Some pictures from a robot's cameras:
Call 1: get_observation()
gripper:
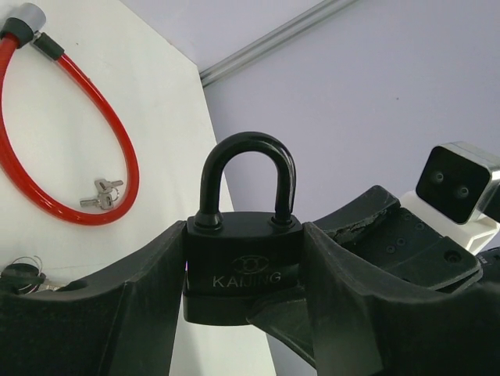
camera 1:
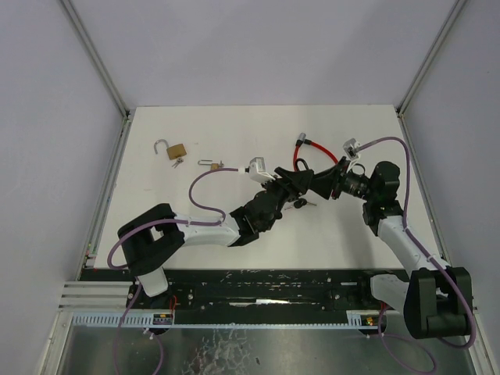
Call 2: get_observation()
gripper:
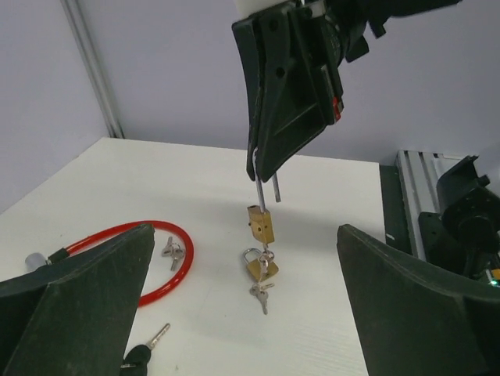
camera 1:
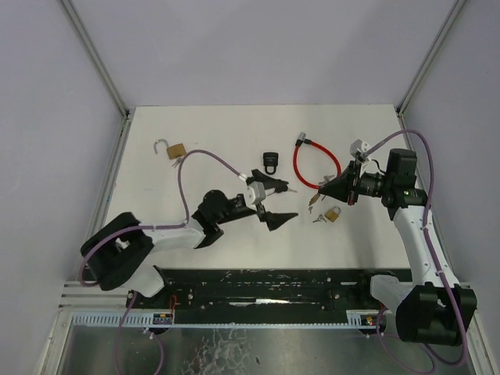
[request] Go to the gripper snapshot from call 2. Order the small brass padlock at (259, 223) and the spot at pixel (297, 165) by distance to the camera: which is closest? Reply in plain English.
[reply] The small brass padlock at (259, 223) is closest.
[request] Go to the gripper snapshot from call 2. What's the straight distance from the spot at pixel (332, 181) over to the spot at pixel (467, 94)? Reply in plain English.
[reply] I get 0.305 m.
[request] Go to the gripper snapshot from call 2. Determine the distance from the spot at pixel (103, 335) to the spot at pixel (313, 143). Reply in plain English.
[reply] It's about 0.675 m.
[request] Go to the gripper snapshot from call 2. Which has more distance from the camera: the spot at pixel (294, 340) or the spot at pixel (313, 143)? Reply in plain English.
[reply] Probably the spot at pixel (313, 143).
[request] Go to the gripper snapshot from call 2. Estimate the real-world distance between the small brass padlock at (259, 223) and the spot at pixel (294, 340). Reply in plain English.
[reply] About 0.191 m apart.
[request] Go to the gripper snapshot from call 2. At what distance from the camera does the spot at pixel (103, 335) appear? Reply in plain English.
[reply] Close to 0.097 m.
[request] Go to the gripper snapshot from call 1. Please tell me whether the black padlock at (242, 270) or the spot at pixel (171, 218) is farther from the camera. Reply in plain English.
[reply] Probably the spot at pixel (171, 218).
